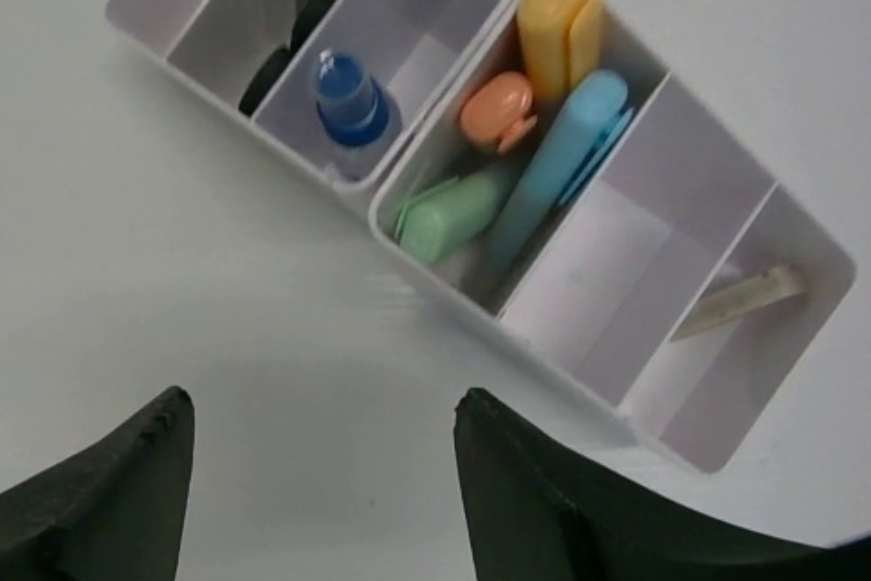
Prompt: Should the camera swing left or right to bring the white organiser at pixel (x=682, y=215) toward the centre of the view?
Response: right

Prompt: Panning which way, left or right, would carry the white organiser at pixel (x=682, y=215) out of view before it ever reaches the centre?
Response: left

